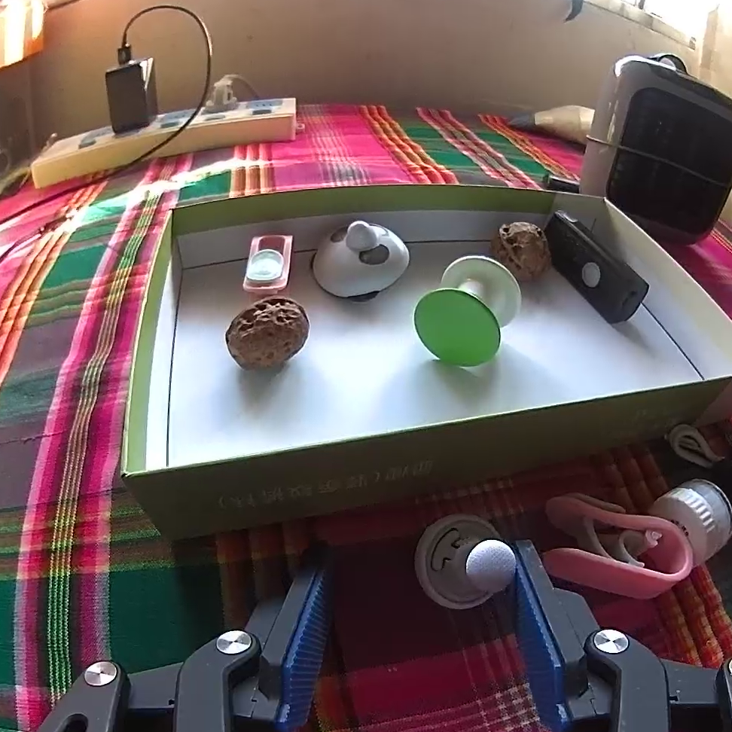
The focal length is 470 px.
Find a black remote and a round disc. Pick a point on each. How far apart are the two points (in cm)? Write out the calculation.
Black remote: pixel (612, 288), depth: about 20.3 cm
Round disc: pixel (457, 328), depth: about 16.4 cm
Offset in the image plane: about 8.7 cm
Depth offset = 20.3 - 16.4 = 3.9 cm
Total distance = sqrt(offset in the image plane^2 + depth offset^2) = sqrt(8.7^2 + 3.9^2) = 9.5 cm
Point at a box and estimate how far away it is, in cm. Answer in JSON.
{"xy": [361, 420], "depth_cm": 15.6}
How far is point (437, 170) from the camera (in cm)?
30.6
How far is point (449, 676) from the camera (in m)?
0.11
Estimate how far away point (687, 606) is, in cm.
13.0
